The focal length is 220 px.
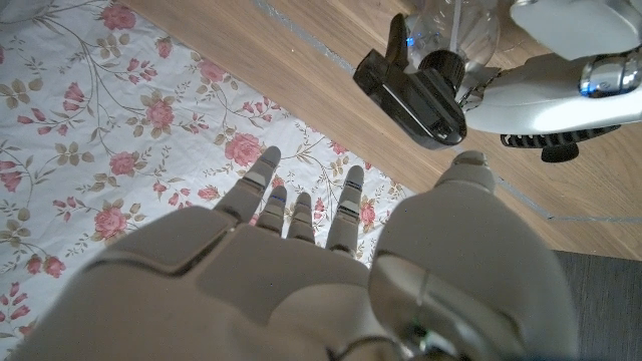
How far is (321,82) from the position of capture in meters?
0.437

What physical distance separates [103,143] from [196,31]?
0.300 metres

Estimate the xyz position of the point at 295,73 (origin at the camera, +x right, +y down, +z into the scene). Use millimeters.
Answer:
(-59, -212, 447)

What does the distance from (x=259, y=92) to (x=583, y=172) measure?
65.9 cm

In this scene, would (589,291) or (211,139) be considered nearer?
(211,139)

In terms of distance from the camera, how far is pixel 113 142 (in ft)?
1.601

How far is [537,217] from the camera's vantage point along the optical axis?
1.742 ft

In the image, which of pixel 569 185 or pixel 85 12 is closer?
pixel 569 185

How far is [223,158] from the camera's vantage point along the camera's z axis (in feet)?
1.817

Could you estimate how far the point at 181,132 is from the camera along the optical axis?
528 millimetres

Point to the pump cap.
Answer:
(439,61)

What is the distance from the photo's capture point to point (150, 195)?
50.2cm

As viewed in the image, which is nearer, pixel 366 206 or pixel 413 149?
pixel 413 149

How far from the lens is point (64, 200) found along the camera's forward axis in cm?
45.8

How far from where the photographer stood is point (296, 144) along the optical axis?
61.7 cm

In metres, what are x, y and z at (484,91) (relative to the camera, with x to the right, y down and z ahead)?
(0.134, -0.075, 0.188)

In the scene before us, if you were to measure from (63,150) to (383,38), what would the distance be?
64.9 cm

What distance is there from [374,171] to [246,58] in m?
0.441
